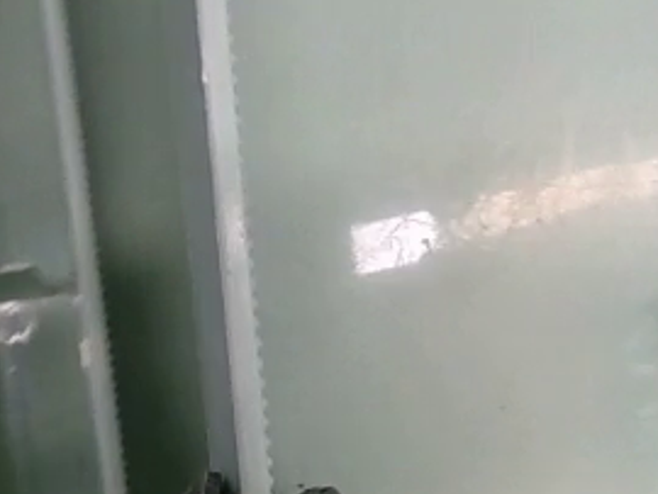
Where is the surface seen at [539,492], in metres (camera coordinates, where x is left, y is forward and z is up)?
(-0.048, 0.211, -0.056)

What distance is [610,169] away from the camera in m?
0.224

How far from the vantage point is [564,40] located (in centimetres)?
22.4

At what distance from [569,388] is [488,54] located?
0.076 meters

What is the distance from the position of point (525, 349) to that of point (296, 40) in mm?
83

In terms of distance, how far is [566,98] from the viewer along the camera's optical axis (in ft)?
0.732

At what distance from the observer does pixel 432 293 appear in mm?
208

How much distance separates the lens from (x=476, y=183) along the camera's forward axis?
0.703ft

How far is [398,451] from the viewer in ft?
0.658

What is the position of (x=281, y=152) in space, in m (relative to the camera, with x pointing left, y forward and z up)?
(0.010, 0.200, 0.019)

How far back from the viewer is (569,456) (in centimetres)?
21.4

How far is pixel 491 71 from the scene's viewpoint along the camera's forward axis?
0.218 meters

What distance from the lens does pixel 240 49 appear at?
0.200m

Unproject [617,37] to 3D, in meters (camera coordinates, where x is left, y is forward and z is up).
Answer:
(-0.066, 0.228, 0.047)

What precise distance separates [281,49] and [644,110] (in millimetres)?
87
